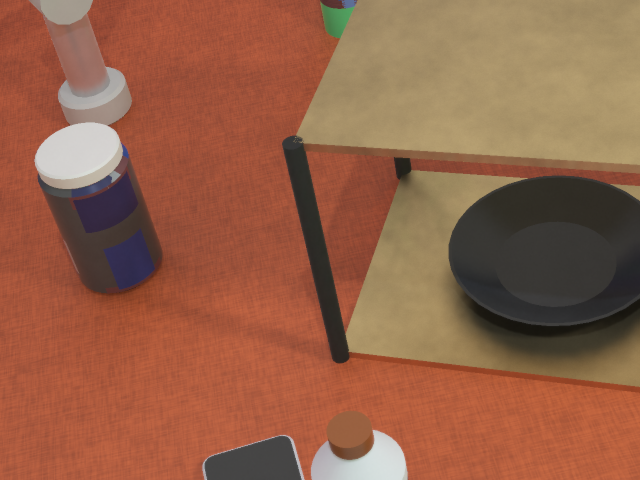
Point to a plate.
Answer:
(550, 250)

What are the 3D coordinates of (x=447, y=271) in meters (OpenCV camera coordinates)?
(0.112, 0.028, 1.048)

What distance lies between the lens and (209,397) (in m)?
0.998

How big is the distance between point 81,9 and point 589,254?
1.849 feet

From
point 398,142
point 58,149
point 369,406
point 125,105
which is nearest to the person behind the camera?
point 398,142

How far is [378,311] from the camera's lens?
102.7 centimetres

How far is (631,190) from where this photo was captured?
108.5 cm

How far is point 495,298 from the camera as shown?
0.999m

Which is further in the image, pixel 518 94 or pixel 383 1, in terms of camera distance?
pixel 383 1

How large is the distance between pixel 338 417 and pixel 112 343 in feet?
1.118

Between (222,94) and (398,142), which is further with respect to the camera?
(222,94)

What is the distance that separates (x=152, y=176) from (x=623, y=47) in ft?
1.759

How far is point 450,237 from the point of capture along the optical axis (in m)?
1.078

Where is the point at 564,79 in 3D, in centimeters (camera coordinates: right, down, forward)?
(17.4, -11.4, 84.8)

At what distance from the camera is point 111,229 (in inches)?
41.26

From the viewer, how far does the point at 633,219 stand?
3.389ft

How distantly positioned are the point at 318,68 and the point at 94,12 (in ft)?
1.094

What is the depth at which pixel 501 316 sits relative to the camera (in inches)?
39.41
